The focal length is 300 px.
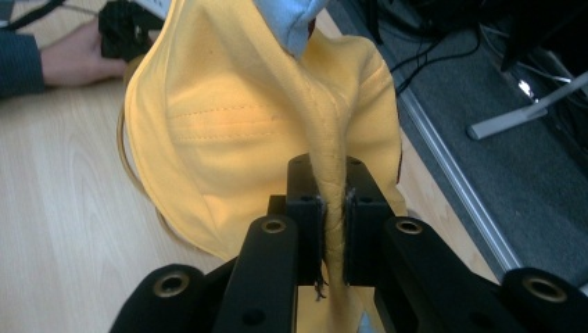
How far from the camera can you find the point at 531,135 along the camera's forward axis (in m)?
1.454

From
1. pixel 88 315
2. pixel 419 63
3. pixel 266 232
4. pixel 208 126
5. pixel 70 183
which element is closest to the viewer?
pixel 266 232

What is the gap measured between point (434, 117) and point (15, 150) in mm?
1424

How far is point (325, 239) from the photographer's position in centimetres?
8.7

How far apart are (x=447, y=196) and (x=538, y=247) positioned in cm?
42.7

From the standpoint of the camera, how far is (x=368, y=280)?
83mm

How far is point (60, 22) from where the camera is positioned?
0.461 m

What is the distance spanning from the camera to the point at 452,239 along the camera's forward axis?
45.7 cm

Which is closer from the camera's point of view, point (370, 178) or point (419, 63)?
point (370, 178)

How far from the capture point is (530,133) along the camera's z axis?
145.5 cm

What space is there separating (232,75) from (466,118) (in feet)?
5.067

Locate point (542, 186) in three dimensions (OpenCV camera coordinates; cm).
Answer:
(112.2, 9.2, 134.5)

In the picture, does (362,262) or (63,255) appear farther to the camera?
(63,255)

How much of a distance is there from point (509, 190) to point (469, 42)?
2.800ft

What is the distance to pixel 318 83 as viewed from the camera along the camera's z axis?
88 mm

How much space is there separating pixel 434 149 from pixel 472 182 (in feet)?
0.680

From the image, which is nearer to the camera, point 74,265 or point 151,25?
point 74,265

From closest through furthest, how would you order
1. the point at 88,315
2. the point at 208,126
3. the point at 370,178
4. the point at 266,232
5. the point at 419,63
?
the point at 266,232, the point at 370,178, the point at 208,126, the point at 88,315, the point at 419,63

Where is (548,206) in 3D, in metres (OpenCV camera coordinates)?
(1.115, 0.175, 1.308)

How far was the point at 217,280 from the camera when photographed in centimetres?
6.5

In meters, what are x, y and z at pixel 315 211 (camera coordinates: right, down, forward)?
(0.006, 0.012, 0.079)

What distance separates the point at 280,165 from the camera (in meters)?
0.134
